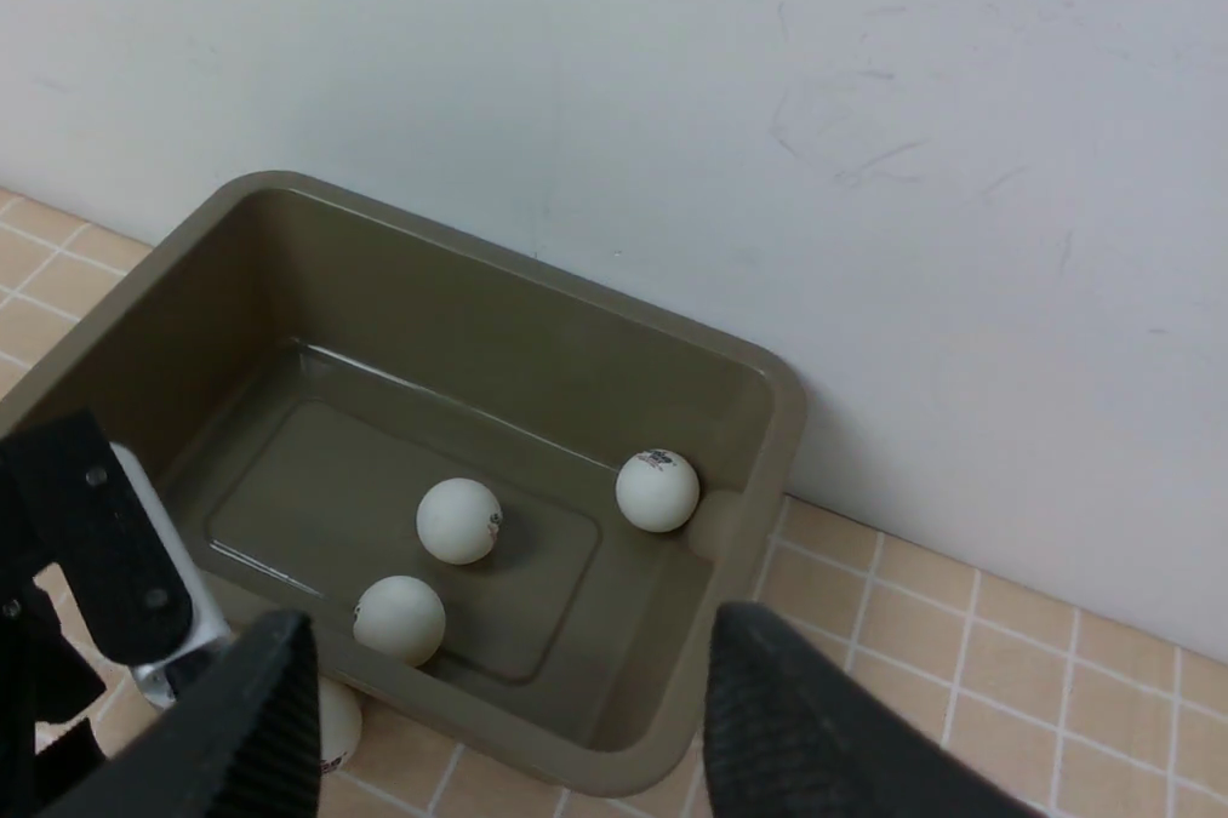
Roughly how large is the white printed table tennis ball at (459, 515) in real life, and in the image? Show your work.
Actual span ≈ 4.0 cm
Edge pixels: (444, 561), (471, 480)
Apparent span = √((471 − 444)² + (561 − 480)²) = 85 px
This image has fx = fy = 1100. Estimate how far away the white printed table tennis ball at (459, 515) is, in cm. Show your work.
Distance = focal length × actual span / apparent span = 1100 × 4.0 / 85 = 51.8 cm
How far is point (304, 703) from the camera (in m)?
0.109
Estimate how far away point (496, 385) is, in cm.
56.9
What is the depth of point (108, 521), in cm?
28.9
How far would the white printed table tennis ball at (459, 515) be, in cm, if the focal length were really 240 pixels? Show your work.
Distance = focal length × actual span / apparent span = 240 × 4.0 / 85 = 11.3 cm
